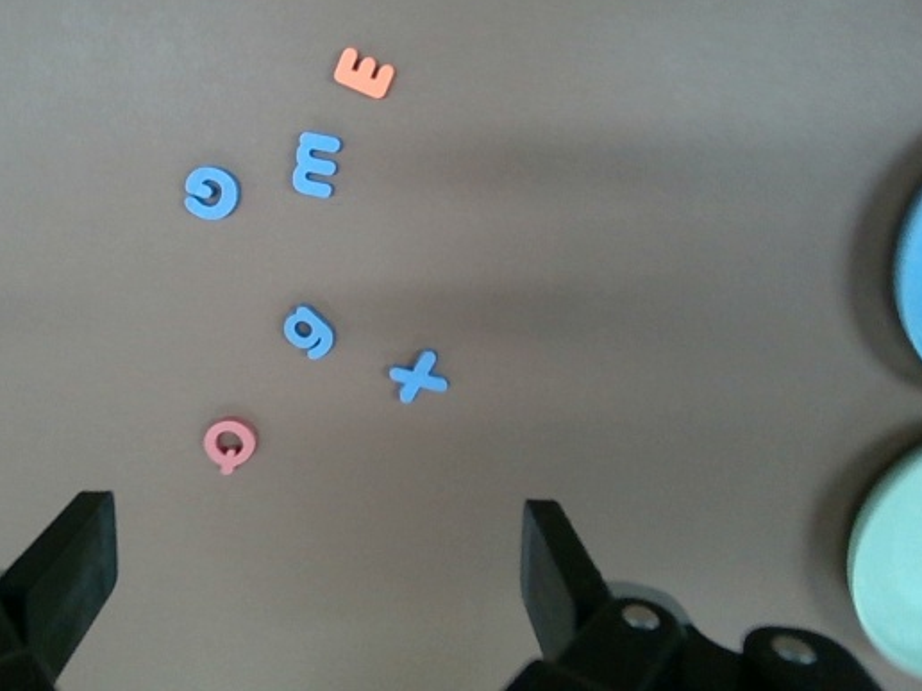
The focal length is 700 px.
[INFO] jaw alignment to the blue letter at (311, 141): Left by 0.020 metres and up by 0.116 metres
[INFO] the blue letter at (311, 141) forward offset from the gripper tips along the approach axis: 0.257 metres
